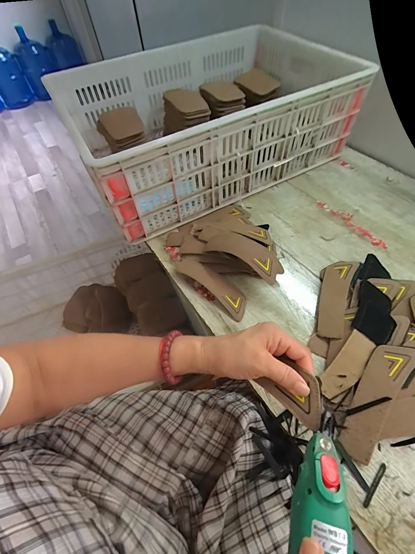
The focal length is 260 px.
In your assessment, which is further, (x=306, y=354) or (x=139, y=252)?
(x=139, y=252)

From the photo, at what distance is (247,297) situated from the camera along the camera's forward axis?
1.477ft

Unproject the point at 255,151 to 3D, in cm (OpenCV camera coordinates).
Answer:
(10.0, -26.0, 53.4)

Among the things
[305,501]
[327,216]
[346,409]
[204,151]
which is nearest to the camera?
[305,501]

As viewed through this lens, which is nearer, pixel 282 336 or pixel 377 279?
pixel 282 336

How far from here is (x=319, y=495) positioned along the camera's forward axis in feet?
0.662

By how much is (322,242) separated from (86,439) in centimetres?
51.1

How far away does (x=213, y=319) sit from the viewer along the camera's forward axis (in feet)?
1.405

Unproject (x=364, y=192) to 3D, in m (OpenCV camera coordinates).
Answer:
(0.367, -0.198, 0.602)

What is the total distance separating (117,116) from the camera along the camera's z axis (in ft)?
2.426

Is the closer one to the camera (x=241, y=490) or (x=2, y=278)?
(x=241, y=490)

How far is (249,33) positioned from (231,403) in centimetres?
97.7

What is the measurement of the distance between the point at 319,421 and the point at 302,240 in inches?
14.15

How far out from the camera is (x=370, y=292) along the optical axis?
40.5cm

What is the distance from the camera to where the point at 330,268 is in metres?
0.466

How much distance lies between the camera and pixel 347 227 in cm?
53.8

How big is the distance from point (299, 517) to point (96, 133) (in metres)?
0.888

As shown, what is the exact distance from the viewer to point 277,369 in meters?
0.257

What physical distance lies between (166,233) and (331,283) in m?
0.336

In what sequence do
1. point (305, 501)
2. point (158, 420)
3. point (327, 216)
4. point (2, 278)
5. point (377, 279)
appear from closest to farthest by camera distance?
1. point (305, 501)
2. point (158, 420)
3. point (377, 279)
4. point (327, 216)
5. point (2, 278)

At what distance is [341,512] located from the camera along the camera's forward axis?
0.196 metres

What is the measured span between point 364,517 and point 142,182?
0.540 metres

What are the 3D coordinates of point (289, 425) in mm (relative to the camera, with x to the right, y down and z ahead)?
(106, 193, 336)
